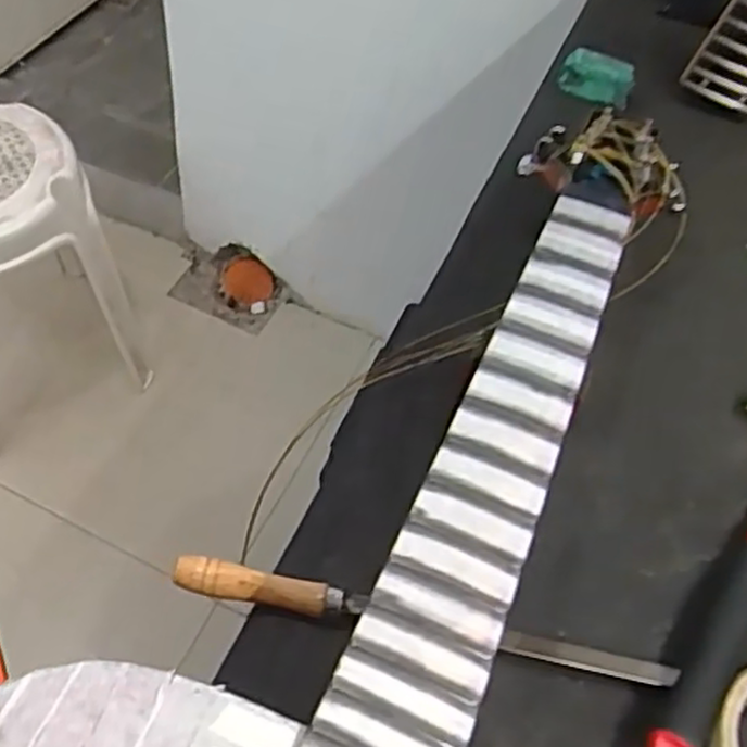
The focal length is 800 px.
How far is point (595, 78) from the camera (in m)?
0.660
